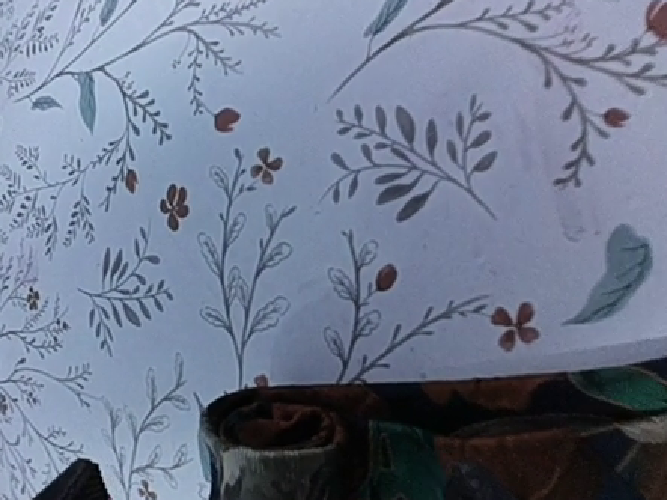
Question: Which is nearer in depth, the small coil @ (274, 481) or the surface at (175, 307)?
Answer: small coil @ (274, 481)

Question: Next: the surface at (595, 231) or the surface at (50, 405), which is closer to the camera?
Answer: surface at (595, 231)

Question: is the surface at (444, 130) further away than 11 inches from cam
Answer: No

